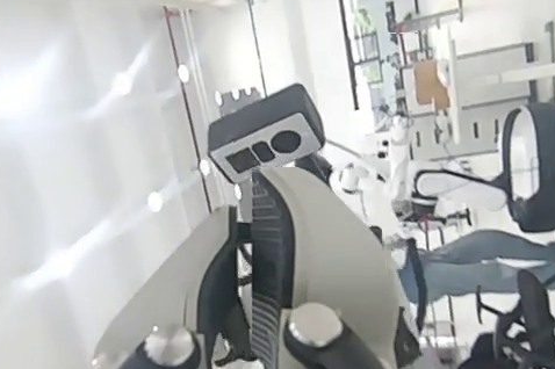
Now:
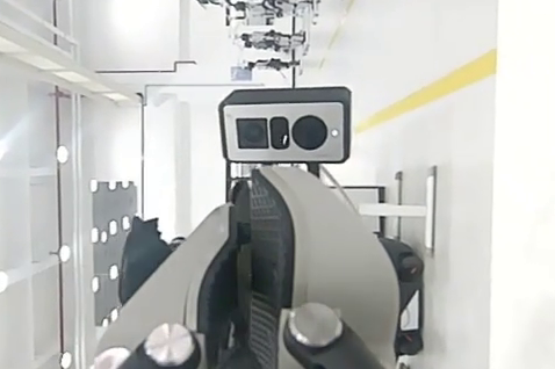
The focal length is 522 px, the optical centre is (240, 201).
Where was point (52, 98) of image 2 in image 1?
[163, 19]
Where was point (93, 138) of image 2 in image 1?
[209, 50]
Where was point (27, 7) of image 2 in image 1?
out of view
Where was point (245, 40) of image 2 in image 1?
out of view
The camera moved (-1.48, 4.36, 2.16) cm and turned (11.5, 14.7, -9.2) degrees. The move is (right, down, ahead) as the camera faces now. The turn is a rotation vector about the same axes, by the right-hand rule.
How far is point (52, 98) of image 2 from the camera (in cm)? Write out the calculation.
Match in image 1: (163, 19)
Lens distortion: small
Corrected for the turn = (163, 19) rotated by (-11.5, -14.7, 9.2) degrees = (49, 102)
Parallax in y = 102 - 98 = 4 px, too small to triangulate
Depth ≈ 734.3 cm
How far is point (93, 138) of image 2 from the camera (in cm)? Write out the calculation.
Match in image 1: (209, 50)
Lens distortion: small
Corrected for the turn = (209, 50) rotated by (-11.5, -14.7, 9.2) degrees = (90, 141)
Parallax in x = 90 - 93 = -3 px, too small to triangulate
Depth ≈ 758.5 cm
